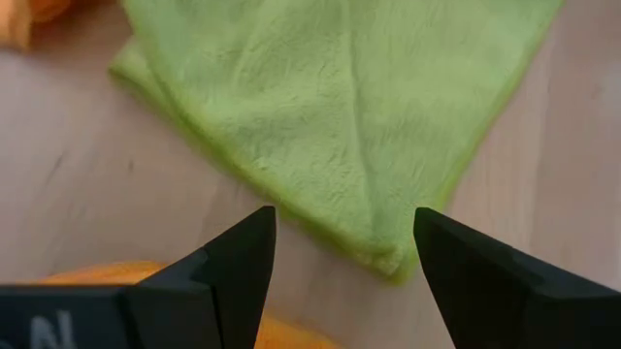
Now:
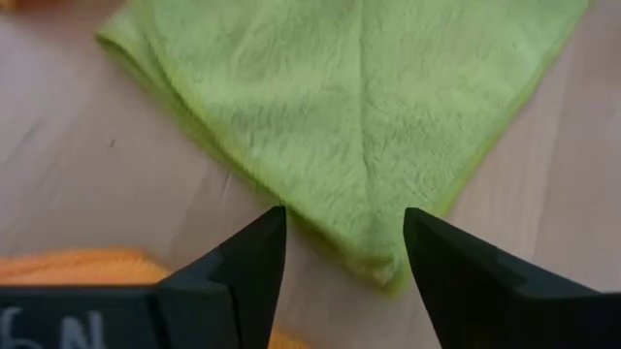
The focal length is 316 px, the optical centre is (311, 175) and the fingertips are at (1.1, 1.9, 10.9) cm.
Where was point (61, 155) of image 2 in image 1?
[87, 179]
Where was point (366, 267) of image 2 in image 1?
[371, 259]
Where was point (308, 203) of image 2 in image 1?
[312, 204]
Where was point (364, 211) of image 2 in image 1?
[365, 208]
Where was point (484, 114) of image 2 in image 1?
[475, 106]
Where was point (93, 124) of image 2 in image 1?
[112, 149]
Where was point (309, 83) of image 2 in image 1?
[306, 93]
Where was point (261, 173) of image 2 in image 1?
[268, 180]
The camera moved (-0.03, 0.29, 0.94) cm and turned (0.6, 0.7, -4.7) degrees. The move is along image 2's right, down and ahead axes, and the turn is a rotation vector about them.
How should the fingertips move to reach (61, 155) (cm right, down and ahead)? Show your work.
Same point in image 1: (87, 179)
Lens distortion: small
Without the rotation = (87, 179) rotated by (-0.6, -0.7, 4.7) degrees = (81, 164)
Disparity in x = 81 - 61 = 20 px
Pixels from centre = 81 - 311 = -230 px
Depth = (focal length * move right - pixels from centre * move ahead) / disparity = (316 * (-0.03) - (-230) * 0.94) / 20 = (-9.48 - (-216.2)) / 20 = 206.72 / 20 = 10.3 cm
Right of the camera: about -8.3 cm
Down from the camera: about -0.6 cm
Offset = (right, down, depth) - fingertips = (-8.3, -0.6, 10.3) - (1.1, 1.9, 10.9) = (-9.4, -2.5, -0.6) cm
Between the fingers? no
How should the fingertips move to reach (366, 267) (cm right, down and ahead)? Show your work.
Same point in image 1: (371, 259)
Lens distortion: small
Without the rotation = (371, 259) rotated by (-0.6, -0.7, 4.7) degrees = (360, 267)
Disparity in x = 360 - 366 = -6 px, too small to triangulate
Estimated depth: about 11.6 cm
Right of the camera = (x - centre x) * depth / focal length = (366 - 311) * 11.6 / 316 = 2.0 cm
Down from the camera = (y - centre y) * depth / focal length = (267 - 175) * 11.6 / 316 = 3.4 cm
Offset = (right, down, depth) - fingertips = (2.0, 3.4, 11.6) - (1.1, 1.9, 10.9) = (0.9, 1.5, 0.7) cm
Between the fingers? maybe
